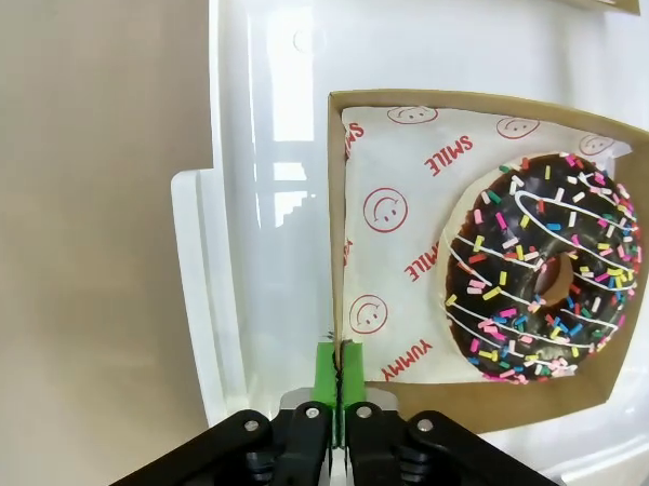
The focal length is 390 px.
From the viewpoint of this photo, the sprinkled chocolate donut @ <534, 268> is 120 mm away.
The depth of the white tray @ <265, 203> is 148 mm.
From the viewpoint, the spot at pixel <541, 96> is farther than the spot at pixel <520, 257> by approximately 25 mm.
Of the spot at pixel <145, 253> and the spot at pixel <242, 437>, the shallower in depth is the spot at pixel <242, 437>.
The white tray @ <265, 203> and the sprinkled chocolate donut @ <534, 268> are 101 mm apart.
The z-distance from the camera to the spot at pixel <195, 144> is 152 mm.
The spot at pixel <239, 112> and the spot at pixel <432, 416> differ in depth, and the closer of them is the spot at pixel <432, 416>.
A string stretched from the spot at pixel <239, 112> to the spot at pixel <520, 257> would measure 113 mm.
